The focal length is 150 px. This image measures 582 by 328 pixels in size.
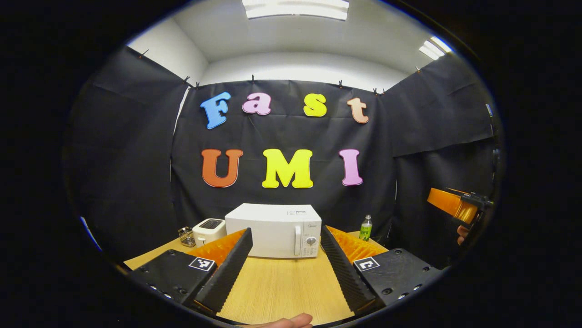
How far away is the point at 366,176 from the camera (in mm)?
946

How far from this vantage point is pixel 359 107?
40.55 inches

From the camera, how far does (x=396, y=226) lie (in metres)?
0.813

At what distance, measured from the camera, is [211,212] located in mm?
843

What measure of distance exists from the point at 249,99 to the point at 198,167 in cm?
68.5

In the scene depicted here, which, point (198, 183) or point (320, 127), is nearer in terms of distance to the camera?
point (198, 183)

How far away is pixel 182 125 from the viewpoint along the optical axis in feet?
2.821

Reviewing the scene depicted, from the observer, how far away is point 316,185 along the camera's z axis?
0.925 meters

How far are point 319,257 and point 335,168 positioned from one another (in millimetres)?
631

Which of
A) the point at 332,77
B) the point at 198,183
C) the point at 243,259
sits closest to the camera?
the point at 243,259

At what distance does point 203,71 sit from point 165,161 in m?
1.073

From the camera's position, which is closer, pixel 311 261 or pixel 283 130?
pixel 311 261

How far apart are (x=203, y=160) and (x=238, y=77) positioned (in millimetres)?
882

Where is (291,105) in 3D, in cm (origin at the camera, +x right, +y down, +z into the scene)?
(1.4, -52.4, 101.2)

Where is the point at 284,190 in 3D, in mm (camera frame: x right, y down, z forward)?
(-32, 175, 924)

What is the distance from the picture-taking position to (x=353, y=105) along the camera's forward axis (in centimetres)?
103.0

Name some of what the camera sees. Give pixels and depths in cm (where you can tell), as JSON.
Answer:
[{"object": "boxy white microwave oven", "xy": [272, 230], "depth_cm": 50.9}, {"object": "green-labelled plastic bottle", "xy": [365, 228], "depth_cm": 59.3}, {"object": "round control knob", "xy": [310, 240], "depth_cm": 51.1}, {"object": "small white toaster", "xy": [208, 231], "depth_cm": 48.8}, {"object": "pale wooden counter", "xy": [281, 287]}]

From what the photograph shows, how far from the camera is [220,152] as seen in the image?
91.3 cm
